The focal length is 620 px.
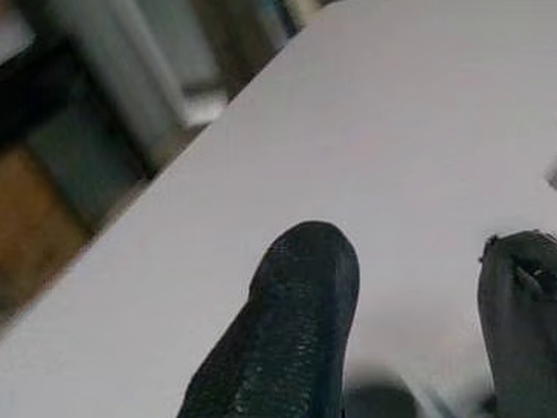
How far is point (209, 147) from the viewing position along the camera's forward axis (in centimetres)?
82.2

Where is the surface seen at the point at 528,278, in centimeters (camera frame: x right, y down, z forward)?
(3.2, 0.9, 7.6)

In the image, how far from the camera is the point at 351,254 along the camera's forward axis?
0.326ft

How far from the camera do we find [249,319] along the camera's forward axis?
71mm

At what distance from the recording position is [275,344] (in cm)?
6.6

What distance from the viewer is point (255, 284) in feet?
0.267

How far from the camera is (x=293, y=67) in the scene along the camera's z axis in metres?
0.909

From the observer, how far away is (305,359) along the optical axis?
0.065m

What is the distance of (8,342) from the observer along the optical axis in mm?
649

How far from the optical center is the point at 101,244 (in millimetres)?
735
